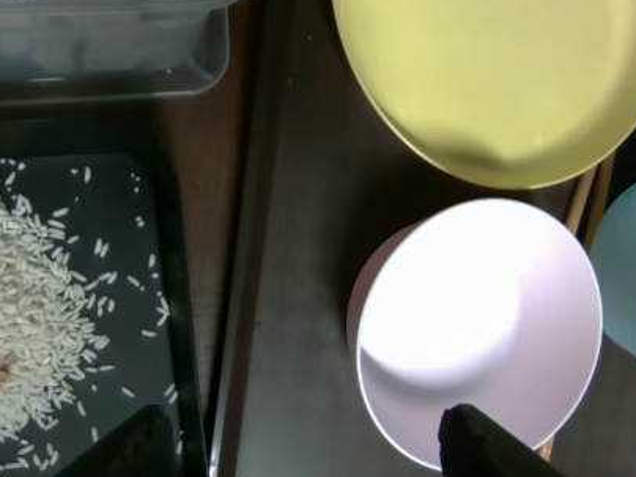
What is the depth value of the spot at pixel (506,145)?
approx. 10.4 inches
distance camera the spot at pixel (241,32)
approx. 9.0 inches
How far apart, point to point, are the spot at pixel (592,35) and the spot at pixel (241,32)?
approx. 7.3 inches
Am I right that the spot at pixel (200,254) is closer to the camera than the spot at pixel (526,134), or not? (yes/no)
yes
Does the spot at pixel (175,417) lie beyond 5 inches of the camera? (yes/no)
yes
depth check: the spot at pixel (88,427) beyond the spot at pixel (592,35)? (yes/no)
no
